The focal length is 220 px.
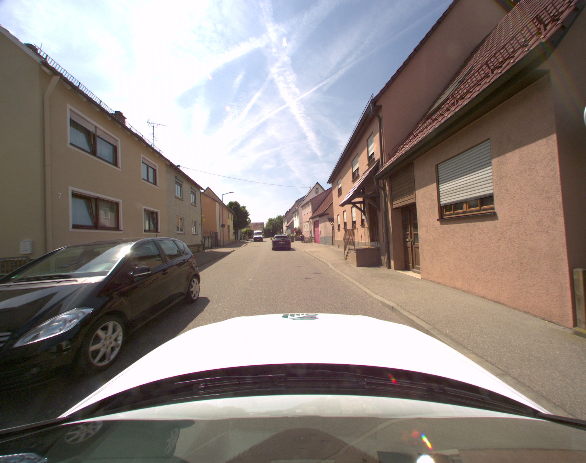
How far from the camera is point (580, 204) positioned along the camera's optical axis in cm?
295

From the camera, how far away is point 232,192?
31.6 meters

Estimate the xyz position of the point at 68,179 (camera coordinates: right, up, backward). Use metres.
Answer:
(-7.65, 1.66, -7.34)

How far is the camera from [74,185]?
7.61 m

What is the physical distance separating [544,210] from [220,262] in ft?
41.1

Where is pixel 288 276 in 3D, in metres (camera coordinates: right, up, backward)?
(-0.29, -1.55, -7.48)

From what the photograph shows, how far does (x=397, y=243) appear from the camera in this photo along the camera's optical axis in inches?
310

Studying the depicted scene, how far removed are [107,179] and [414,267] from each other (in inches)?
491

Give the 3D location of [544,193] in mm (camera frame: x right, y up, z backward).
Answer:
(3445, 502, -3052)

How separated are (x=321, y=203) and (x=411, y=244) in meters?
23.5

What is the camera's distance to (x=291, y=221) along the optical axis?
5749cm

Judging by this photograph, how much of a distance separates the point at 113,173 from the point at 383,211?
1156cm

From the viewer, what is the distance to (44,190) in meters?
6.55

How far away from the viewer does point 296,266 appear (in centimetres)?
965

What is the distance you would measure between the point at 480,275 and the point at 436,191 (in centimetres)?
214

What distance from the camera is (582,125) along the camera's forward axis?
8.38 ft

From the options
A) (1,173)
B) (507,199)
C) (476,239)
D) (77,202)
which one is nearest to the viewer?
(507,199)

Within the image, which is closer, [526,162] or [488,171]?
[526,162]

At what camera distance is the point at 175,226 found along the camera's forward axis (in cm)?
1610

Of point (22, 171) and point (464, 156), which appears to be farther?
point (22, 171)

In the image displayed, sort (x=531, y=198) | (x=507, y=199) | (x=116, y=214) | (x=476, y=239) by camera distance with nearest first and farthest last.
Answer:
1. (x=531, y=198)
2. (x=507, y=199)
3. (x=476, y=239)
4. (x=116, y=214)

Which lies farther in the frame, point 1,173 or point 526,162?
point 1,173

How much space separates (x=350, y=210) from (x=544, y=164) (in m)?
10.7
